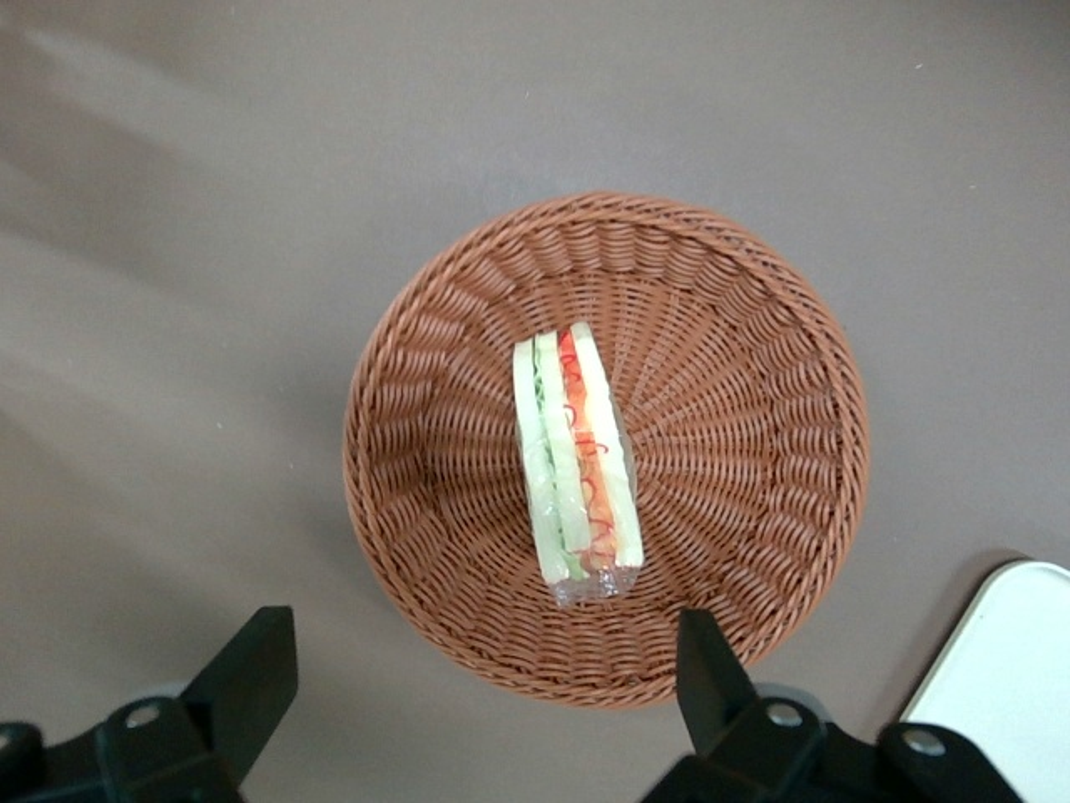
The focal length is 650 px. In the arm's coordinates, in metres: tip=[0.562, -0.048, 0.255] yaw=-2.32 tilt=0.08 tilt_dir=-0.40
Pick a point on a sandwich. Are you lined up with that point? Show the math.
Sandwich: pixel (575, 462)
Going straight down, the gripper lands at: (521, 486)
Offset right in the image ≈ 0.027 m
Offset up in the image ≈ 0.011 m
Image right, in the arm's axes = (cos(yaw), sin(yaw)) = (cos(-2.32), sin(-2.32)) = (-0.681, -0.732)
Image up, in the arm's axes = (-sin(yaw), cos(yaw)) = (0.732, -0.681)
Move = offset right · image right + offset up · image up = 0.027 · (-0.681, -0.732) + 0.011 · (0.732, -0.681) = (-0.010, -0.027) m
Target = tip + move = (0.562, -0.048) + (-0.010, -0.027) = (0.552, -0.075) m
Length of the move = √((-0.010)² + (-0.027)²) = 0.029 m
Lined up (within 0.02 m)? 0.029 ≥ 0.02, so no
